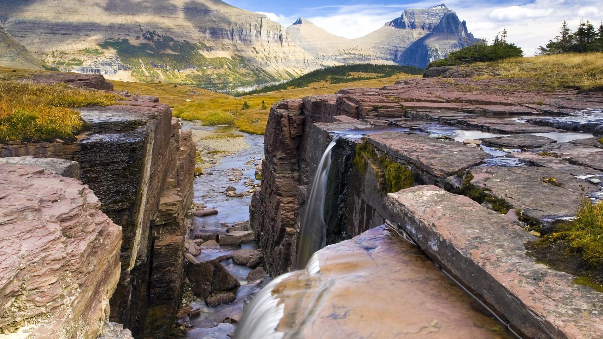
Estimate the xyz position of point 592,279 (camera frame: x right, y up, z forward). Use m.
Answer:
(1.63, -0.61, 2.29)

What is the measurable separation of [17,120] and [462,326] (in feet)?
22.2

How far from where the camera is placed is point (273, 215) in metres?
13.3

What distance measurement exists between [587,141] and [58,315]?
21.6 feet

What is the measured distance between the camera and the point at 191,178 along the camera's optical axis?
62.5ft

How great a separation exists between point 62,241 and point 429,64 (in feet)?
95.0

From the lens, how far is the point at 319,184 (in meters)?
7.42

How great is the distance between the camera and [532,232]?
2.92 metres

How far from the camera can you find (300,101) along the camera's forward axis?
13465mm

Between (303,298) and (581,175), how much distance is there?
3030 millimetres

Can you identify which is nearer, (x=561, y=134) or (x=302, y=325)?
(x=302, y=325)

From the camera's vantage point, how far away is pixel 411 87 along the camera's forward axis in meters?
15.3

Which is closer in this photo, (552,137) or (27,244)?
(27,244)

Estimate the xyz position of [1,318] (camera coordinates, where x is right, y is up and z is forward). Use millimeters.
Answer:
(-1854, -921, 2426)

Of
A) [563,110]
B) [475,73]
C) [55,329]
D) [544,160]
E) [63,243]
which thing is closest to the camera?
[55,329]

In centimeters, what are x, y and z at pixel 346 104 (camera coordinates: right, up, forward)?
(112, 164, 1006)

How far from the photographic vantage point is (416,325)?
2.48m

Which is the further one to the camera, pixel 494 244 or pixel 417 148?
pixel 417 148

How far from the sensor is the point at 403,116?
9339mm

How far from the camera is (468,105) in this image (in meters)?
9.87

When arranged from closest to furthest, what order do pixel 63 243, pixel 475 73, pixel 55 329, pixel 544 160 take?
1. pixel 55 329
2. pixel 63 243
3. pixel 544 160
4. pixel 475 73

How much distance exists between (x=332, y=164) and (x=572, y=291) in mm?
4800

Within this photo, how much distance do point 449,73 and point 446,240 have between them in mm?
21171
